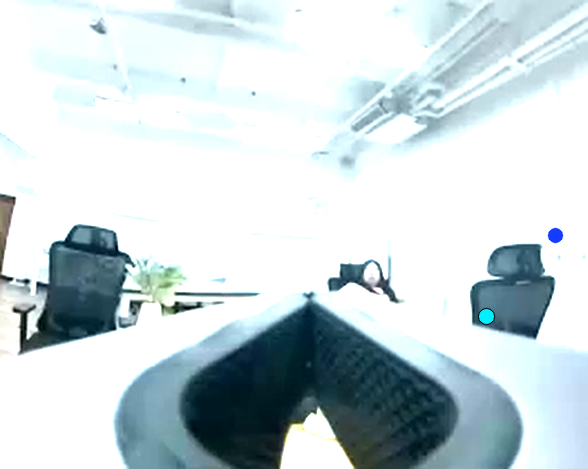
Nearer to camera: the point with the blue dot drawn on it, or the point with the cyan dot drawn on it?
The point with the cyan dot drawn on it

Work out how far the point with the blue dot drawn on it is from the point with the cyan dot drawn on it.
1.65 m

